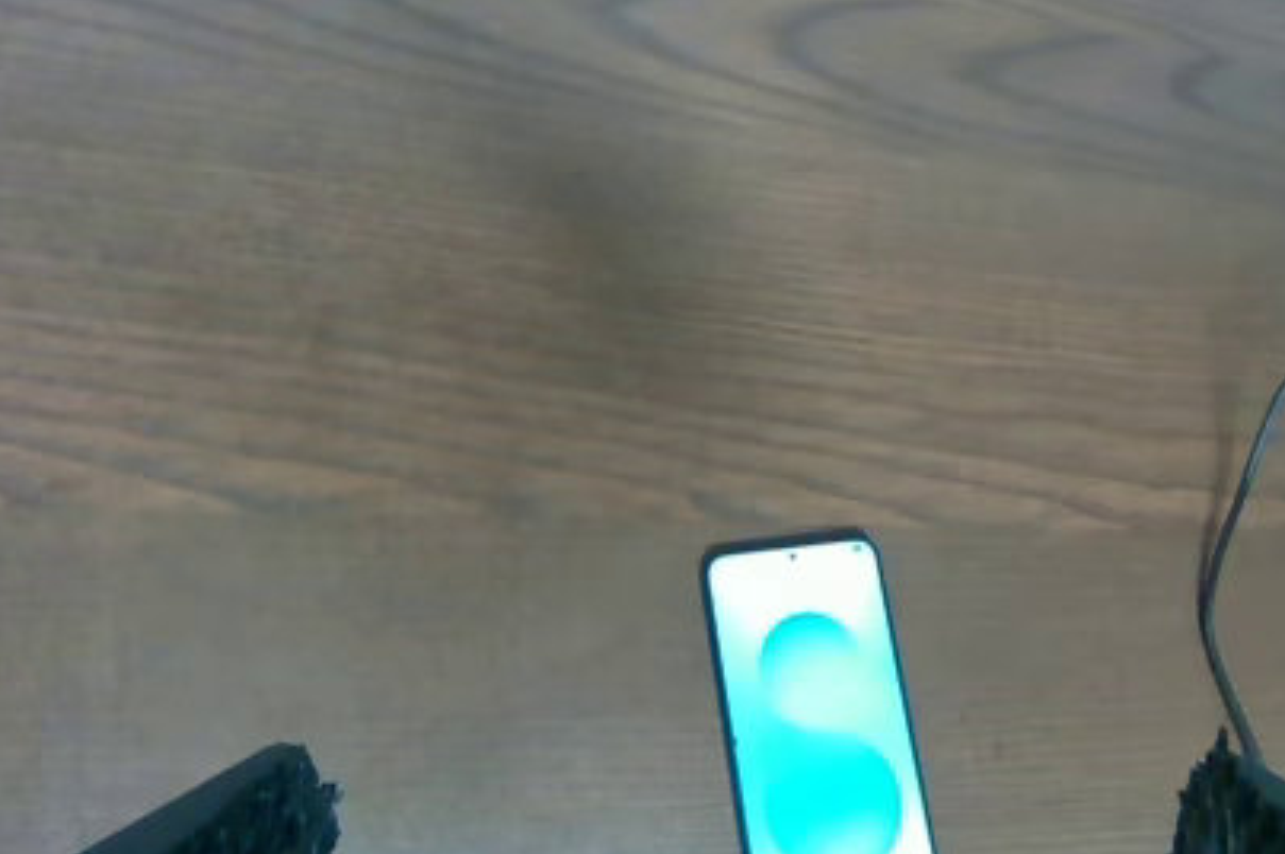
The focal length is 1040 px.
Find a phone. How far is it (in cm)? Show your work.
Pixel: (814, 715)
Endpoints: (731, 764), (910, 735)
Size in pixels = √((910 − 731)² + (764 − 735)²) = 181 px
Real size ≈ 7.3 cm
Depth = focal length × real size ÷ size in pixels = 1040 × 7.3 ÷ 181 = 41.9 cm
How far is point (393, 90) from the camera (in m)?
0.439
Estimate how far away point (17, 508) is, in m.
0.349
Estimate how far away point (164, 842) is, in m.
0.072
